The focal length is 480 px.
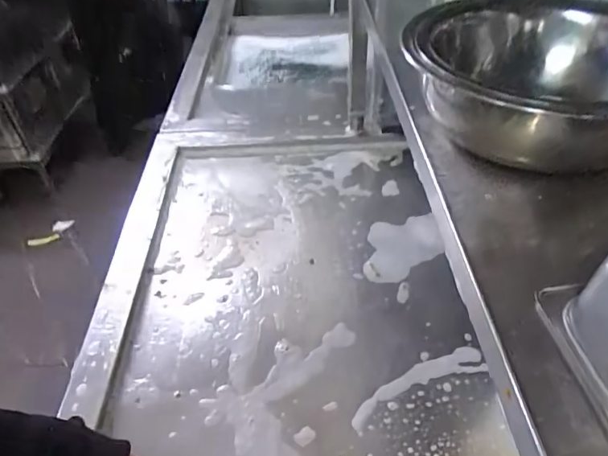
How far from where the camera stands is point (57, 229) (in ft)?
7.018

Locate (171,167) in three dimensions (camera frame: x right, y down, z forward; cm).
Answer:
(-26.6, -12.1, 100.6)

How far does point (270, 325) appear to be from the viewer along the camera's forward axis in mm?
697

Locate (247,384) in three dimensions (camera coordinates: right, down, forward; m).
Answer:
(-0.072, 0.202, 0.617)

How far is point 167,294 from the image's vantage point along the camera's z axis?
0.745 metres

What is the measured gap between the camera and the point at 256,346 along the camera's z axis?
0.664 meters

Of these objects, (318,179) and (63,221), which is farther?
(63,221)

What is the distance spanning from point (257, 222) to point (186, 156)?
274mm

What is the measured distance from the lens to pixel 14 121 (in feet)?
7.031

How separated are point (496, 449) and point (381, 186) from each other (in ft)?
1.731

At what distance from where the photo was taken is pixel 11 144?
7.046ft

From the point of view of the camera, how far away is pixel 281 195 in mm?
917

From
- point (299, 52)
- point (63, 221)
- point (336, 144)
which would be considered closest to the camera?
point (336, 144)

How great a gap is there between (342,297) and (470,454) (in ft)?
0.921

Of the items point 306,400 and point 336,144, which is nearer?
point 306,400

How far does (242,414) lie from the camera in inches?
23.11

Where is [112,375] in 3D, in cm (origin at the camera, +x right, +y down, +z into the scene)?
(-24.9, 19.3, 63.9)

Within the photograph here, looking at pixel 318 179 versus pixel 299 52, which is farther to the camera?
pixel 299 52

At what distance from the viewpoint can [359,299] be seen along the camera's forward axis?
721mm

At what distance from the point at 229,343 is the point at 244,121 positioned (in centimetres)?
58.1

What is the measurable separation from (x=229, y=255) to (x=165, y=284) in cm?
11.2

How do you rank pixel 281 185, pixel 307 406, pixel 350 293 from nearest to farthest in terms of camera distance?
pixel 307 406 → pixel 350 293 → pixel 281 185

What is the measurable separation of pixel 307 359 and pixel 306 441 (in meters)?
0.114
